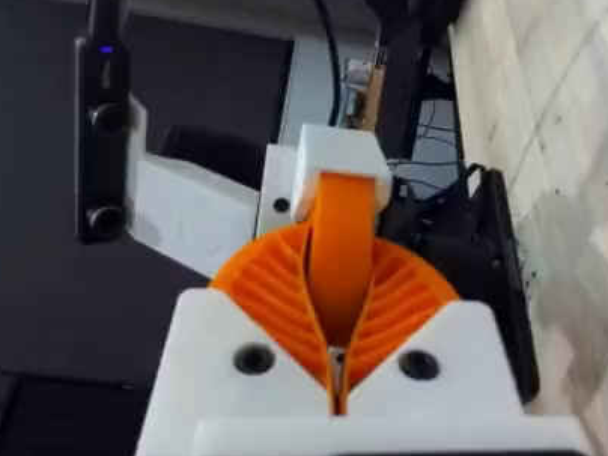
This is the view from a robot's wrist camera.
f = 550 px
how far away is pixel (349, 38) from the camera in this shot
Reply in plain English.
Seen from the camera, pixel (349, 38) lies at a depth of 303.3 centimeters.
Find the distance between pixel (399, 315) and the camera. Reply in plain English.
Measured from the camera, pixel (399, 315) is 14.4 centimeters away.
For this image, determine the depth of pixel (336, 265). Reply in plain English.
From the lens, pixel (336, 265) is about 16.1 centimeters away.
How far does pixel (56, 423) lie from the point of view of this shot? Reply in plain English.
From the viewpoint of this photo, pixel (56, 423) is 172.5 centimeters away.
